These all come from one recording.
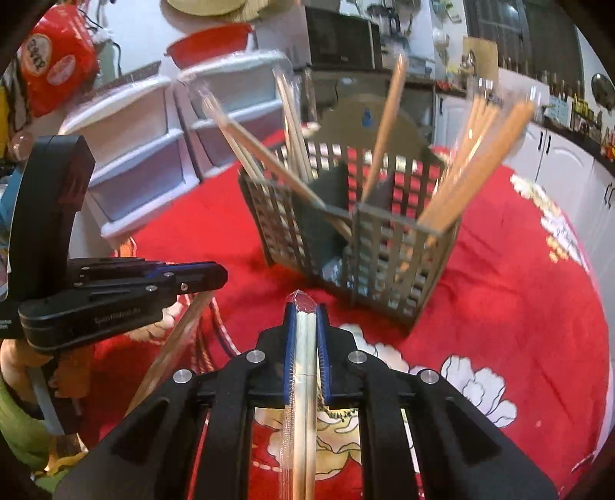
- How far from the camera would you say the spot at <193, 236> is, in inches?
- 12.3 in
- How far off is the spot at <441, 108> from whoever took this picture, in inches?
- 47.8 in
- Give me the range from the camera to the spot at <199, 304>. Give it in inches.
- 6.4 in
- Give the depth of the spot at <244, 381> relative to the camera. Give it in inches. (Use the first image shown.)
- 2.5 in
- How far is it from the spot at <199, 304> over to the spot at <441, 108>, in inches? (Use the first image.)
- 70.9 in
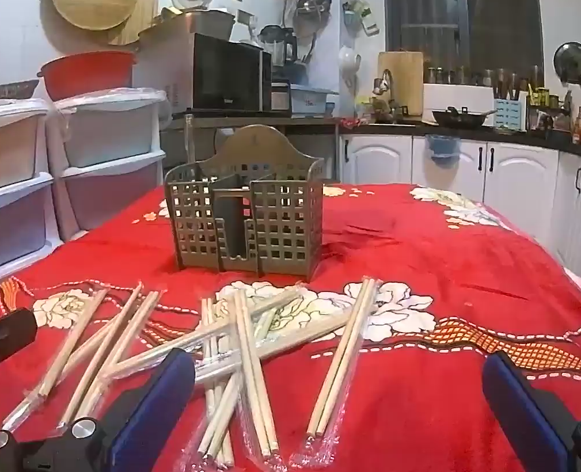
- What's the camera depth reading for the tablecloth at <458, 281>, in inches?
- 13.4 in
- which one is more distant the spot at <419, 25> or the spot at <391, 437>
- the spot at <419, 25>
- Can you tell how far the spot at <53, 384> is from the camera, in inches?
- 8.1 in
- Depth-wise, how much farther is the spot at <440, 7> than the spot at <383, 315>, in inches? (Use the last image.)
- 69.1 in
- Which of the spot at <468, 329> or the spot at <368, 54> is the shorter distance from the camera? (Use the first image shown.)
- the spot at <468, 329>
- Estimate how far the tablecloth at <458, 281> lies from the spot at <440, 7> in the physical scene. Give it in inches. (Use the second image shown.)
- 102.9 in
